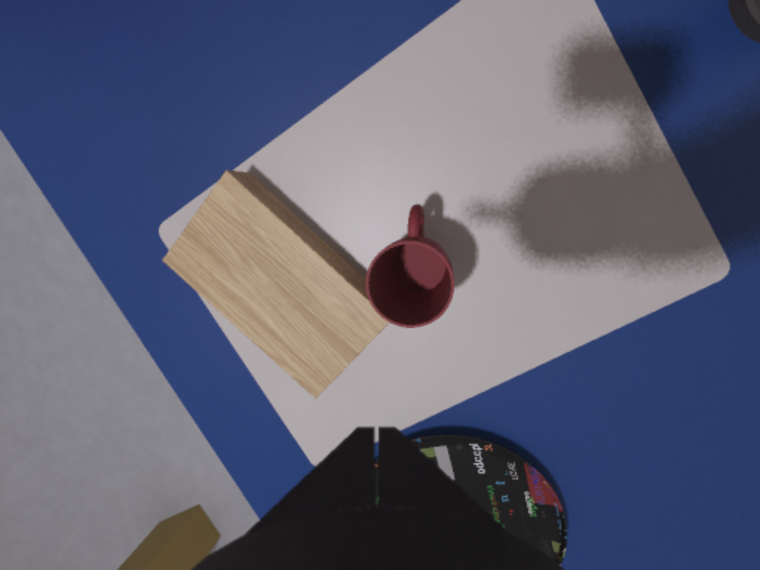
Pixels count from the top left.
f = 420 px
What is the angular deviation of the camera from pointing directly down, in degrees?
16 deg.
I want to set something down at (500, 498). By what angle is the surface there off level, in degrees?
0 deg.
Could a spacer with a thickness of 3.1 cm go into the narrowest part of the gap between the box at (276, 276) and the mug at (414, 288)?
Nope.
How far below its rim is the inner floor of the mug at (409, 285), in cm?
9.2 cm.
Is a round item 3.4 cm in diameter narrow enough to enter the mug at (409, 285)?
Yep.
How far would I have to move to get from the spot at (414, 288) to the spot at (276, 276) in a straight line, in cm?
13.8 cm.
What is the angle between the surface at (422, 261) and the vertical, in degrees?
90 deg.
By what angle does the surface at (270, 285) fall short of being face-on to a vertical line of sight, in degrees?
0 deg.
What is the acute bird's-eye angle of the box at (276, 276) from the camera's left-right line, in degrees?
42 deg.
